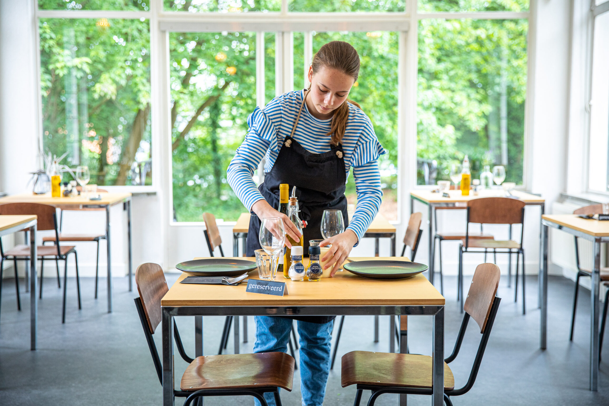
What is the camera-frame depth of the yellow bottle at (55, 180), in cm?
404.7
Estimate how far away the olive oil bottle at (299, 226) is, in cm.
169.5
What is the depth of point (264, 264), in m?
1.62
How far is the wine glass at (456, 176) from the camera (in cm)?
445.7
